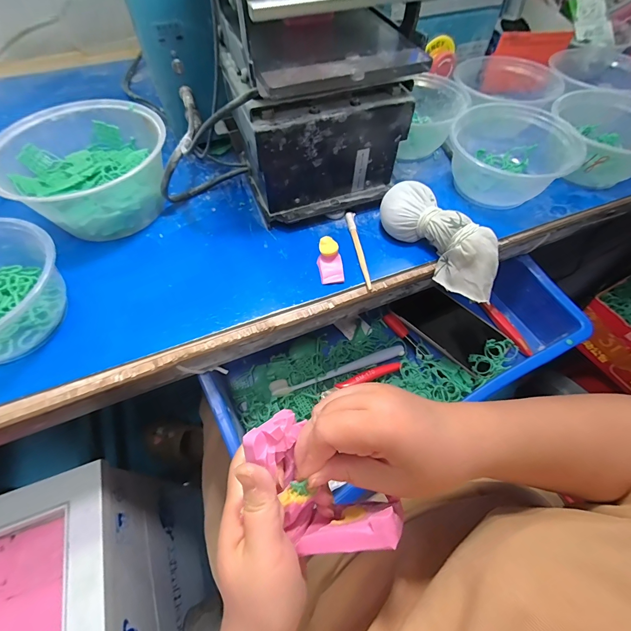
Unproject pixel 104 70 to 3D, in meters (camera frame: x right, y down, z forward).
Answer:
(-0.363, -0.421, 0.553)

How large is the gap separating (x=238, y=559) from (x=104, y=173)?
1.274ft

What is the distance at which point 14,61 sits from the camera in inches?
21.91

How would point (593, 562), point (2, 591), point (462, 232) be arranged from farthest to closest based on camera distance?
1. point (2, 591)
2. point (462, 232)
3. point (593, 562)

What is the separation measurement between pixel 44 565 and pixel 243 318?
34.8 cm

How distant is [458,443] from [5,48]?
2.892ft

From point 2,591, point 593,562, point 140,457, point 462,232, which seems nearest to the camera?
point 593,562

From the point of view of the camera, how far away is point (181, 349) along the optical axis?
0.286 m

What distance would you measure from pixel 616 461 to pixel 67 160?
59.8 centimetres

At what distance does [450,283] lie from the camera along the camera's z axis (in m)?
0.328

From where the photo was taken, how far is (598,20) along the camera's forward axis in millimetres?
514

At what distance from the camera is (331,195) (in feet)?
1.197

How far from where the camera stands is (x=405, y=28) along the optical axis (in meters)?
0.269

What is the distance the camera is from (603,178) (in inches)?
14.94

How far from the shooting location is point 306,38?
279 millimetres

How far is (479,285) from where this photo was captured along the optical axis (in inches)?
12.37

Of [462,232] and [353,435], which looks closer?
[353,435]

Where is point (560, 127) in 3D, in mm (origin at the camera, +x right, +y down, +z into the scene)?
(274, -210, 360)

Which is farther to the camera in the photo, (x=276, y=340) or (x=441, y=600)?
(x=276, y=340)

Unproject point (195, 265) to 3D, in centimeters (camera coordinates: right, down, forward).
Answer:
(-12.5, -5.2, 33.5)

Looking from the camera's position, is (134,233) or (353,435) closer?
(353,435)

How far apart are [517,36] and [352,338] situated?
486 millimetres

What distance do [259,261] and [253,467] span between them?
0.695ft
